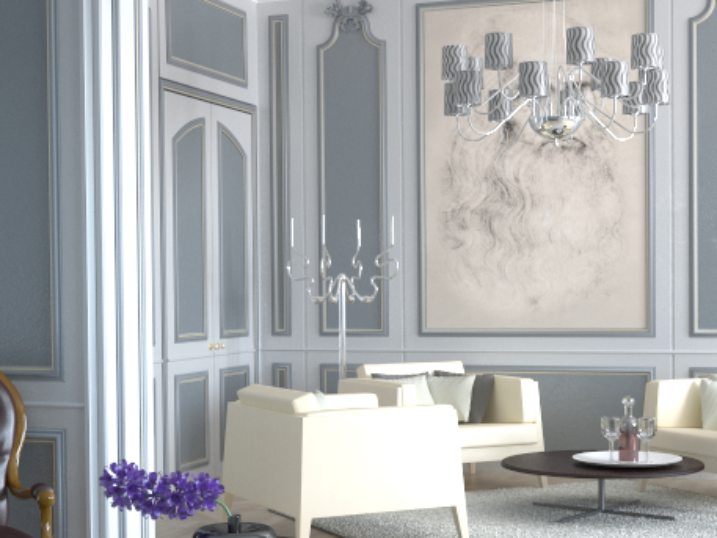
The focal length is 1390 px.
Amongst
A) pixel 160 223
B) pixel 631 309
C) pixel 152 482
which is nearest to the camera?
pixel 152 482

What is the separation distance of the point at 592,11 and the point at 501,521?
2.95 meters

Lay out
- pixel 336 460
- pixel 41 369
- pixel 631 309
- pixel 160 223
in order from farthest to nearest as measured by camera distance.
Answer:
pixel 631 309 > pixel 160 223 > pixel 336 460 > pixel 41 369

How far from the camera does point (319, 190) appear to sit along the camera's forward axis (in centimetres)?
794

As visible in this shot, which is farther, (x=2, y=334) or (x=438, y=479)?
(x=438, y=479)

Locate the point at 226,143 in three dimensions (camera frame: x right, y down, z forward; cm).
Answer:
(-73, -69, 767)

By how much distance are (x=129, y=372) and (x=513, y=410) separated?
2939 millimetres

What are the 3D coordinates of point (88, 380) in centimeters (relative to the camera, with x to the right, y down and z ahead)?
(-84, 35, 429)

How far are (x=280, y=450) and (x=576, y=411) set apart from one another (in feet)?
8.54

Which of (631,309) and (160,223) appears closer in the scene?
(160,223)

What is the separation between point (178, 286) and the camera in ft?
23.1

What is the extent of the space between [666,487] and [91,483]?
354cm

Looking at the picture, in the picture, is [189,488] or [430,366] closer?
[189,488]

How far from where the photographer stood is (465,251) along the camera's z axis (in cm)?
767

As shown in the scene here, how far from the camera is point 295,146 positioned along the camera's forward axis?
315 inches

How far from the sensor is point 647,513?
20.0 ft

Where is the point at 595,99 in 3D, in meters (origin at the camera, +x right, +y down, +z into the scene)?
(1.26, -0.90, 7.45)

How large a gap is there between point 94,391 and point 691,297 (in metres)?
3.92

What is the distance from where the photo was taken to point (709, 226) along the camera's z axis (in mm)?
7250

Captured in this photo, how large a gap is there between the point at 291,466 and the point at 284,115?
3.23 m

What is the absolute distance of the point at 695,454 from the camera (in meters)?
6.36

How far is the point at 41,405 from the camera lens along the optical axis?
171 inches

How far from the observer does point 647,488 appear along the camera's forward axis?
6845 mm
